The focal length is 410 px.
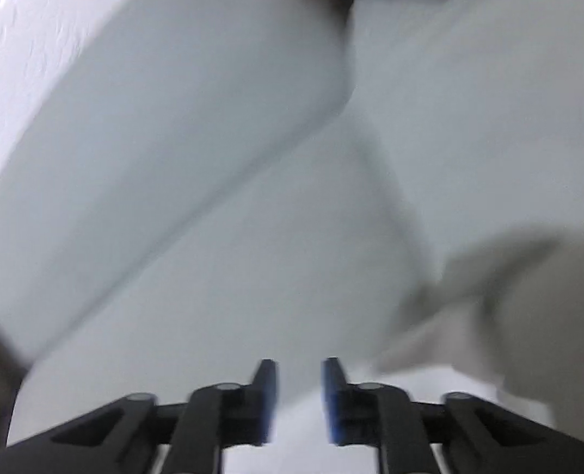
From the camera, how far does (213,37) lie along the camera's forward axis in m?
0.349

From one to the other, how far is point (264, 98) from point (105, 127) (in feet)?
0.607

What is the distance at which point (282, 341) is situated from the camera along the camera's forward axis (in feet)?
0.690

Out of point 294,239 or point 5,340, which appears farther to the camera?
point 5,340

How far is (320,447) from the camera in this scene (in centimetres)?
15.4

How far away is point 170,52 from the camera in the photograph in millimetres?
361

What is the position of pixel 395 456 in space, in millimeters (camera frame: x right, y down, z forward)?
(18, 38, 62)

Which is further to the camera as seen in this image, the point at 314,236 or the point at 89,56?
the point at 89,56

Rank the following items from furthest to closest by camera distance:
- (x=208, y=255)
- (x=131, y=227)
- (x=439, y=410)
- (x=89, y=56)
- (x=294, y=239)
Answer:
(x=131, y=227) > (x=89, y=56) > (x=208, y=255) > (x=294, y=239) > (x=439, y=410)

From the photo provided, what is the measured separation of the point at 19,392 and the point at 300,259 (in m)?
0.677

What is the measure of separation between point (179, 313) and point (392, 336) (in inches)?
7.27

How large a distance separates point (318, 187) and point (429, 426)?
203 mm

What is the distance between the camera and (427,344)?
5.50 inches

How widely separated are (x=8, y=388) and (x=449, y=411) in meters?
0.947

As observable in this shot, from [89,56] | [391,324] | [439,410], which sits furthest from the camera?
[89,56]

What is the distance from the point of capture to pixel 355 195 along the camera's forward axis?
0.782 feet

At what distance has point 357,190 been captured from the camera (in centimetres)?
23.9

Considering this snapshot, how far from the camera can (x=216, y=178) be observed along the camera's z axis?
0.391 metres

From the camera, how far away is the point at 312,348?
19.4cm

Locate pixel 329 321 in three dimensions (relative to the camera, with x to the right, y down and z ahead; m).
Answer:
(0.018, 0.042, 0.198)

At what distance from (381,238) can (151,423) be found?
0.155 m

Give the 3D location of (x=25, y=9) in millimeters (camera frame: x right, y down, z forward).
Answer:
(-369, -327, 407)

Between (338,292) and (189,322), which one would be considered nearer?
(338,292)
